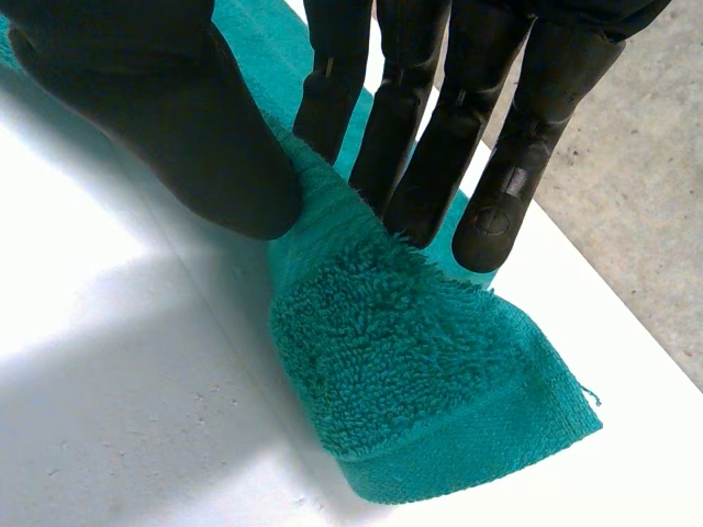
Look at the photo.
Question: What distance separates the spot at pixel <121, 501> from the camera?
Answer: 117 mm

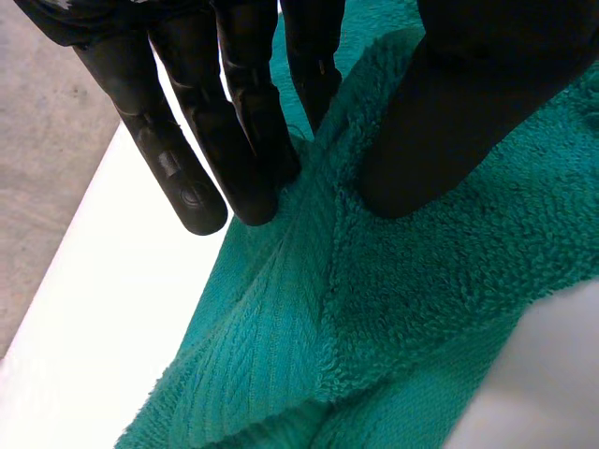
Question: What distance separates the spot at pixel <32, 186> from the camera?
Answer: 528 mm

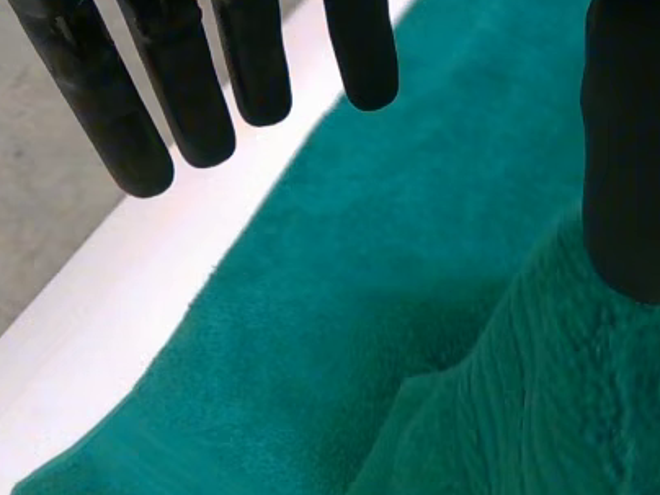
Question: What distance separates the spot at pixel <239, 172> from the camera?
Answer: 557 mm

